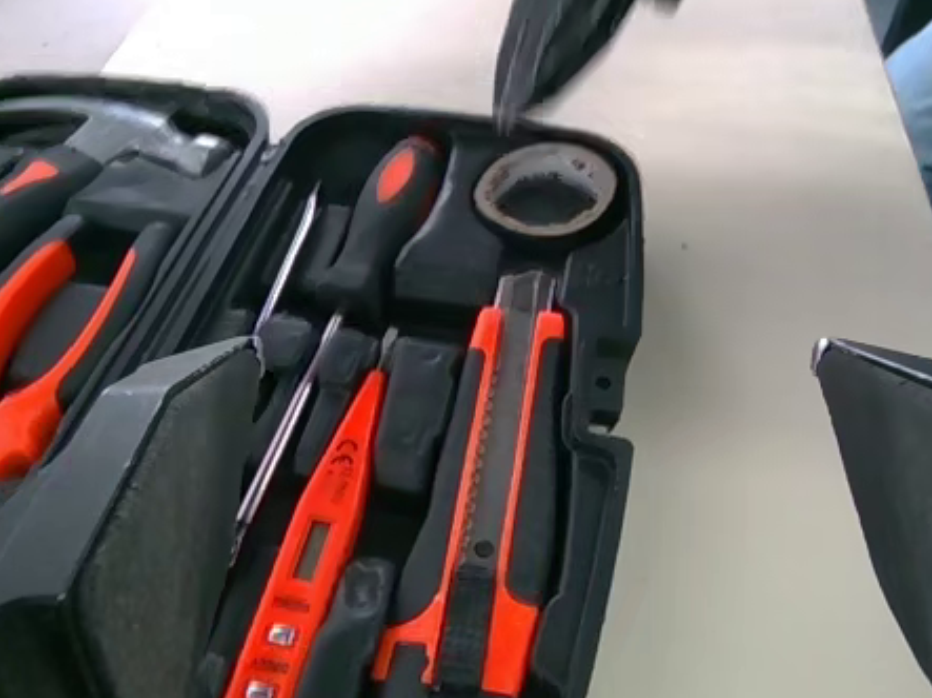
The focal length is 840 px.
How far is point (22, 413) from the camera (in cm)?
24.0
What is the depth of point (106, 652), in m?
0.062
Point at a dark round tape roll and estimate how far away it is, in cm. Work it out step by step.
Pixel: (545, 192)
Opposite edges: (474, 191), (615, 191)
Size in pixels = 615 - 474 = 141 px
True size: about 5.2 cm
Depth = focal length * true size / size in pixels = 840 * 5.2 / 141 = 31.0 cm
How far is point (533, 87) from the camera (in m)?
0.266
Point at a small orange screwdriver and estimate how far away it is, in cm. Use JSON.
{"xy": [316, 551], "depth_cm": 21.8}
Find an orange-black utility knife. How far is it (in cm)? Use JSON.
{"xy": [487, 509], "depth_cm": 22.4}
